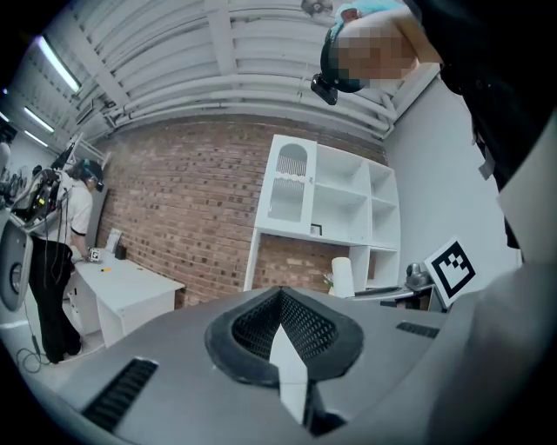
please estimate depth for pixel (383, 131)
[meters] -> 1.083 m
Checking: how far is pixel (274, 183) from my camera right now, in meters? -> 0.733 m
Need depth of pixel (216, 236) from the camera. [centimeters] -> 95.6 cm
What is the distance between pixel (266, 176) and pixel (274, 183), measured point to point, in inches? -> 2.5 in
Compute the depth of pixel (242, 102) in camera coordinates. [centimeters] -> 106.2 cm
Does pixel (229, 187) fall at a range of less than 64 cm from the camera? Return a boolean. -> false
